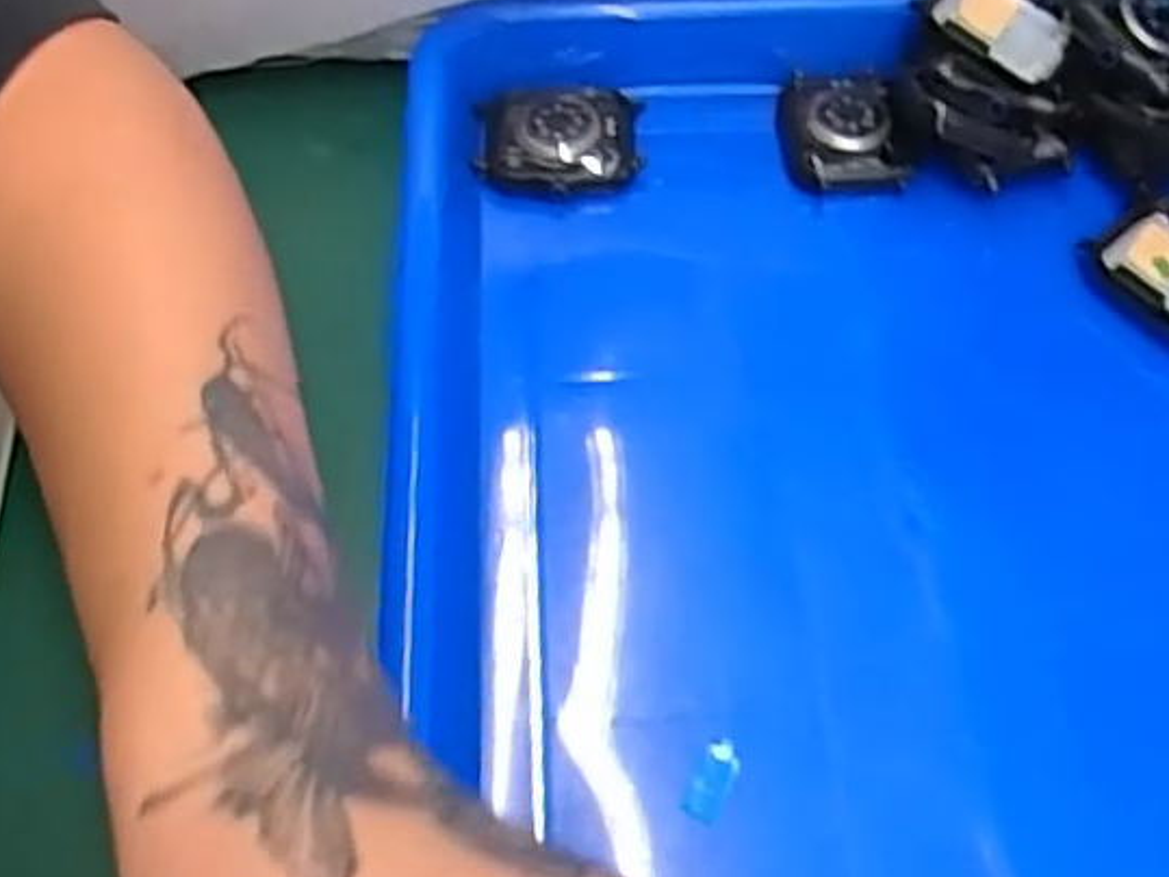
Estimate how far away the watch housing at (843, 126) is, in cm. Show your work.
Edges: (777, 135), (905, 136)
Real size ~ 3.7 cm
Size in the image = sqrt((905 - 777)**2 + (136 - 135)**2) = 128 px
Focal length ~ 1300 px
Depth = focal length * real size / size in the image = 1300 * 3.7 / 128 = 37.6 cm
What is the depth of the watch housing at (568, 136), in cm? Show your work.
Edges: (479, 145), (637, 145)
Real size ~ 4.6 cm
Size in the image = 637 - 479 = 158 px
Depth = focal length * real size / size in the image = 1300 * 4.6 / 158 = 37.8 cm
